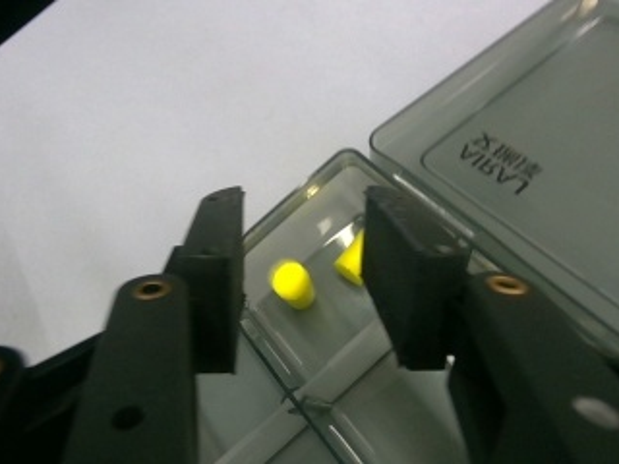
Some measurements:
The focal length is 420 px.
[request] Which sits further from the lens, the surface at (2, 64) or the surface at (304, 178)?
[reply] The surface at (2, 64) is the more distant one.
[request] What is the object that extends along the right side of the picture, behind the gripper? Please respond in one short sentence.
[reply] It is a transparent grey plastic lid with dark printed lettering.
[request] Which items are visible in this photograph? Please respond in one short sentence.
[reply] The photograph shows black gripper fingers, two small yellow pieces, and a clear compartmented plastic box with its lid on a pale surface.
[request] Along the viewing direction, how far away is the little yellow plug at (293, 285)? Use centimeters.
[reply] I'd estimate 14.6 cm.
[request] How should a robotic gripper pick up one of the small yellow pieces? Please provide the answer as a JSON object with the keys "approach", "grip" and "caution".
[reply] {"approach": "Lower the open fingers from above so that they straddle a single yellow piece.", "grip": "Close gently on opposite sides of the piece.", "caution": "Avoid striking the compartment walls or disturbing the other piece."}
